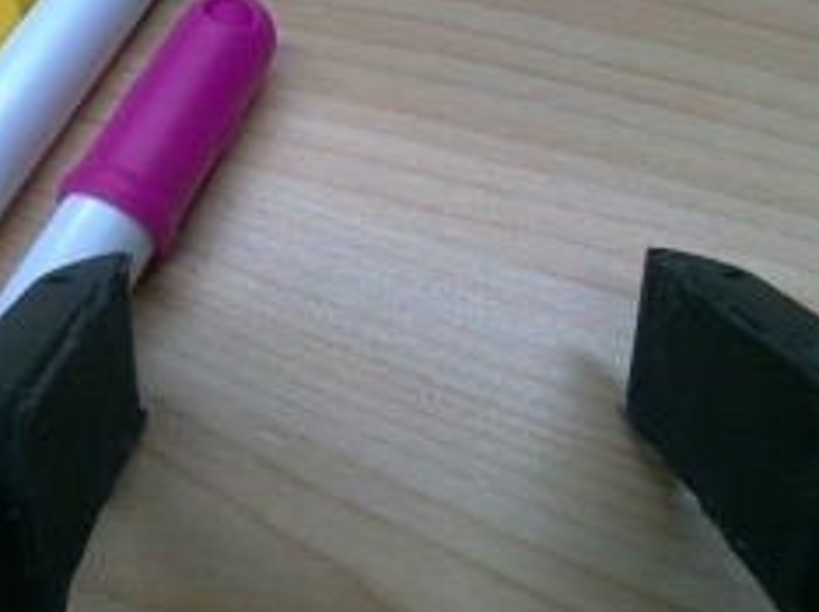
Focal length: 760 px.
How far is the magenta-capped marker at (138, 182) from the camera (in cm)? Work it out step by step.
Physical size ≈ 1.6 cm
Edges: (88, 152), (184, 210)
Size in pixels = sqrt((184 - 88)^2 + (210 - 152)^2) = 112 px
Depth = focal length * physical size / size in pixels = 760 * 1.6 / 112 = 10.9 cm
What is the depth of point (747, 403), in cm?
7.1
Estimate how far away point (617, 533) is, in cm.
9.7
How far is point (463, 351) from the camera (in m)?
0.110
